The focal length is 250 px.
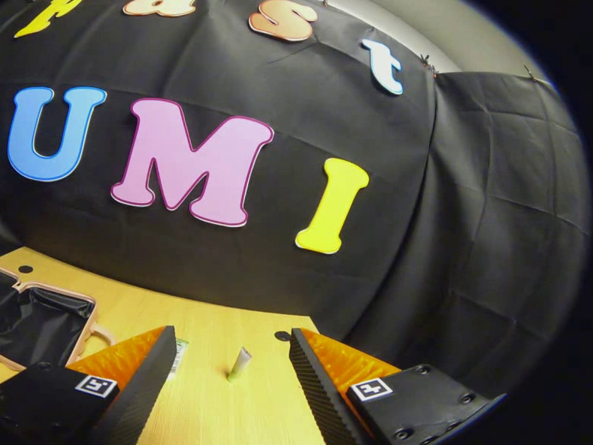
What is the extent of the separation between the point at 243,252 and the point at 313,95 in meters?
0.542

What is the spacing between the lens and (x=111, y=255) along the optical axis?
21.56 inches

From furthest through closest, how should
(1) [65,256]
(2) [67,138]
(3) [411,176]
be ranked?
(3) [411,176] > (1) [65,256] > (2) [67,138]

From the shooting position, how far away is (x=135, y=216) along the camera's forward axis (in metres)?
0.517

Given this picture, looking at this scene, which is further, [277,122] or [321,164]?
[321,164]

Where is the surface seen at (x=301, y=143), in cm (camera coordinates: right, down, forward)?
(2.2, -23.4, 60.9)

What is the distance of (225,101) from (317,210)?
0.413 meters

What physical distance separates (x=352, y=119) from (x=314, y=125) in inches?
5.24

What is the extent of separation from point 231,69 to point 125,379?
26.75 inches

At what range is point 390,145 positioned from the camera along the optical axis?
0.722 metres

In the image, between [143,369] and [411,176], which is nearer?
[143,369]

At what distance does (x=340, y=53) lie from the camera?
0.579 m

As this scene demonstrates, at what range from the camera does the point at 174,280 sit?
0.636 m

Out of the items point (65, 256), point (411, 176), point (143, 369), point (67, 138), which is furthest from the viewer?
point (411, 176)

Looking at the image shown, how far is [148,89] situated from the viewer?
0.423 meters

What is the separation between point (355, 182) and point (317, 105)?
10.67 inches

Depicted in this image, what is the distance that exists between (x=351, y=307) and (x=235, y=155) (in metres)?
0.737

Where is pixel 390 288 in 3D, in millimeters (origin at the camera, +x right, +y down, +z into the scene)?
(383, 282, 869)

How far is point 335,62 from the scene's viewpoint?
582 mm

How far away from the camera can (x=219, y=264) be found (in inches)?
25.46

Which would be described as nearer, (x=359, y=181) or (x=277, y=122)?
(x=277, y=122)

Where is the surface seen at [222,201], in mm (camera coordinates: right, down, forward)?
(-184, -61, 576)

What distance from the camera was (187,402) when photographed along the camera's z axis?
305mm
